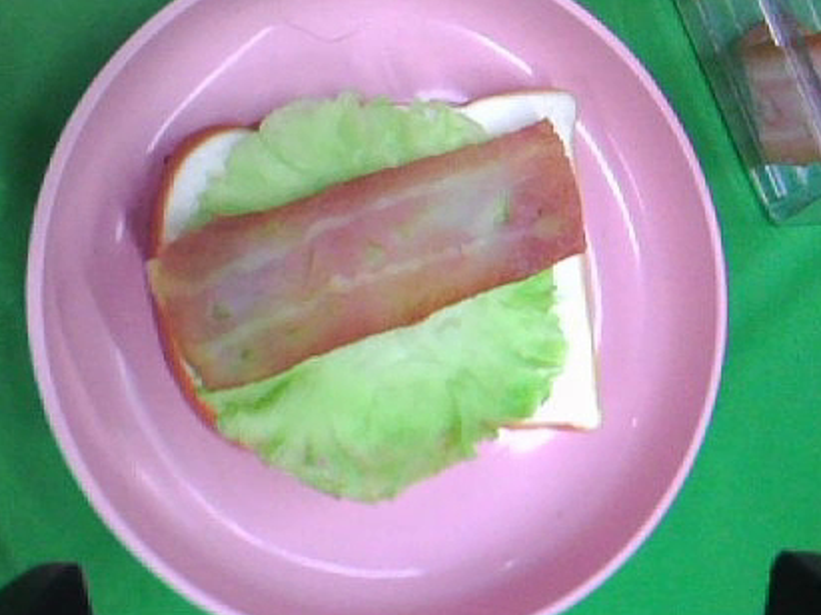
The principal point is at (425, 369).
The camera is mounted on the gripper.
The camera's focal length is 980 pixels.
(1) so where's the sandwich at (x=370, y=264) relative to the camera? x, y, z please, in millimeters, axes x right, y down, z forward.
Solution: (-15, -30, 277)
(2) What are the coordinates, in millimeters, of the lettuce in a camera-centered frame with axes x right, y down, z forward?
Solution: (-7, 10, 287)
